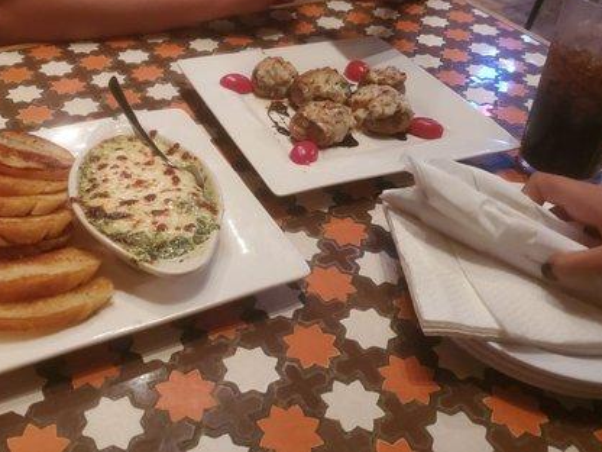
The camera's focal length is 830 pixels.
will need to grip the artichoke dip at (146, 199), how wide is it around 10.7 cm
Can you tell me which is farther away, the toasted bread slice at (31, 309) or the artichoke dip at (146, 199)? the artichoke dip
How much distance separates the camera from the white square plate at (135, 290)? around 56.3 cm
